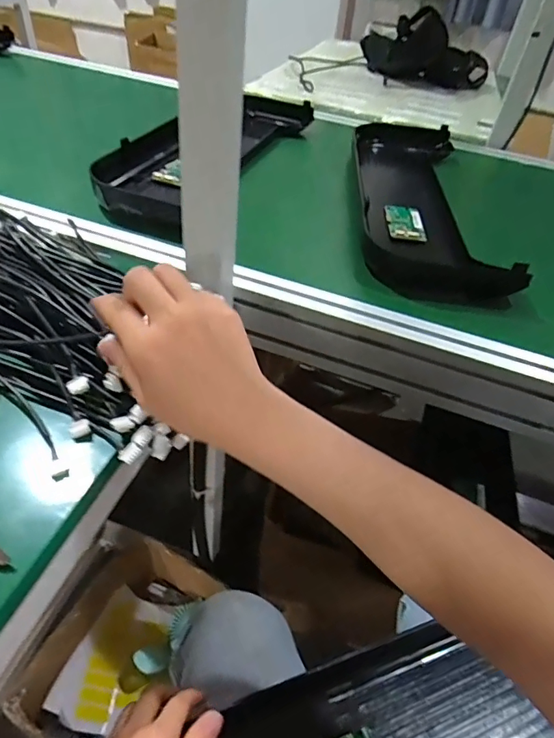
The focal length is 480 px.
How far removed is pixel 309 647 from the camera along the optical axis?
0.946 m

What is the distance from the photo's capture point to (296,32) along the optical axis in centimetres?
163.4

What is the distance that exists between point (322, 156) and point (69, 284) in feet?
1.995

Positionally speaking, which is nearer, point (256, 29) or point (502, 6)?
point (256, 29)

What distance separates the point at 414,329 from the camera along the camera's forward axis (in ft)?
1.662

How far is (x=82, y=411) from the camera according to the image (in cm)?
38.2

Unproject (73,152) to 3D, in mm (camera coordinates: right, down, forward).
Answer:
(-604, -640, 1414)

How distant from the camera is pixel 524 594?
0.258 m

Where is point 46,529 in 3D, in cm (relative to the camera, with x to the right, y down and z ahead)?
(-15.8, 11.0, 32.7)

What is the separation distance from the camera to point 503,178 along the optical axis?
105.1 cm

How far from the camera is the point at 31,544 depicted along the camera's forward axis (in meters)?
0.316

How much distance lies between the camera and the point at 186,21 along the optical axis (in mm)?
334

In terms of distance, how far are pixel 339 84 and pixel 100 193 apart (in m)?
0.821

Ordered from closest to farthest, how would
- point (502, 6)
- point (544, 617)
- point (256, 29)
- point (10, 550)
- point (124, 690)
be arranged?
point (544, 617) < point (10, 550) < point (124, 690) < point (256, 29) < point (502, 6)

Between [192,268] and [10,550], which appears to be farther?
[192,268]

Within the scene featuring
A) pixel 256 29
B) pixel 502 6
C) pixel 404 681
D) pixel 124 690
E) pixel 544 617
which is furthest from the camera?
pixel 502 6

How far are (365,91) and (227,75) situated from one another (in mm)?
942

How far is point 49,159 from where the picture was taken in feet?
4.600

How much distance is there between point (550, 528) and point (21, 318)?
44.56 inches

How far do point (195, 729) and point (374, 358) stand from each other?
37.5 centimetres

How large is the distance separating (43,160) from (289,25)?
936mm

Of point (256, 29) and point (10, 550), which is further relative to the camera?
point (256, 29)

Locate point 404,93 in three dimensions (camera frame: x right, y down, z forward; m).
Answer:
(0.315, -0.681, 1.181)
